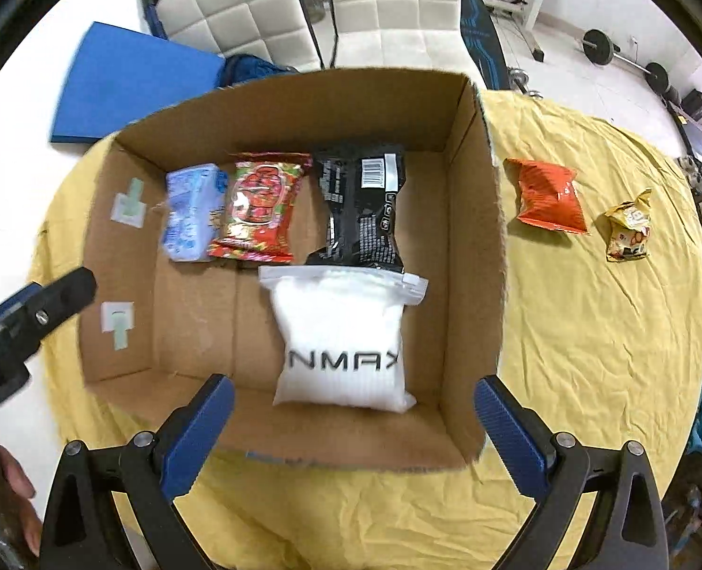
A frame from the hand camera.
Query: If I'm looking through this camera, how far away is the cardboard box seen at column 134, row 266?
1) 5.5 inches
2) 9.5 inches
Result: 2)
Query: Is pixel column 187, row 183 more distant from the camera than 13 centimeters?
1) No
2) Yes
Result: 2)
